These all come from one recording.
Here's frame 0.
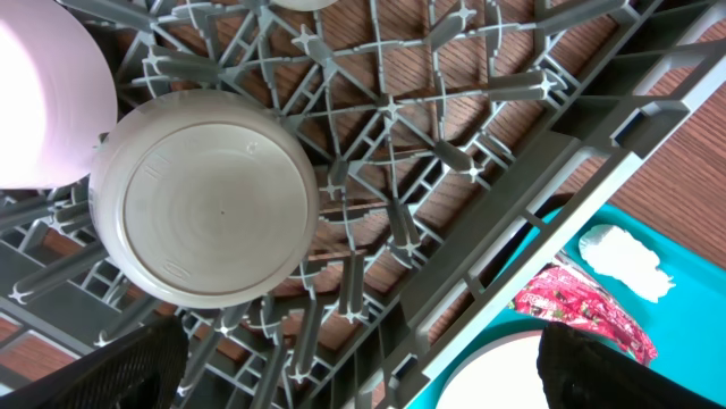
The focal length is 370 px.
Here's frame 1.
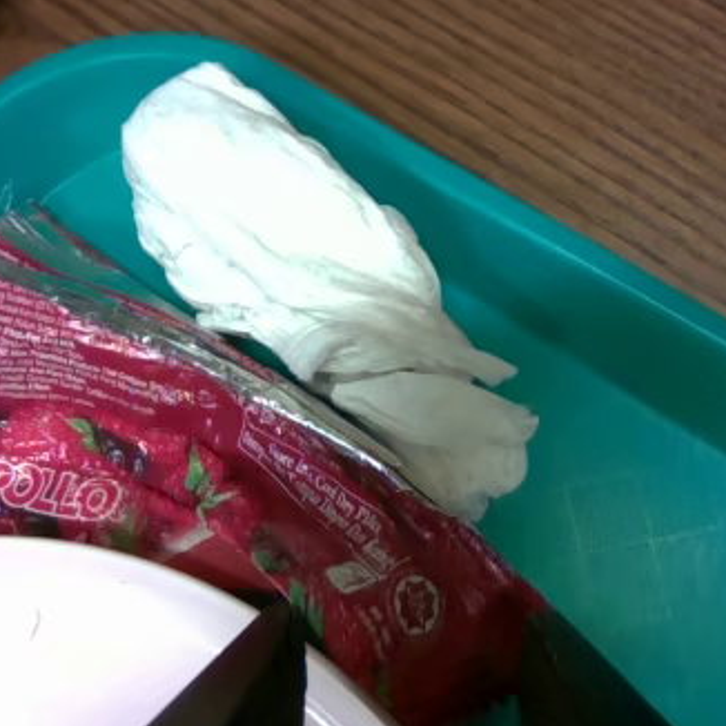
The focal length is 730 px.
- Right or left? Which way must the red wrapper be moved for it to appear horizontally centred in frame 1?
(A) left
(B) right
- B
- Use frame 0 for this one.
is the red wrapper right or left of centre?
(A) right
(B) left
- A
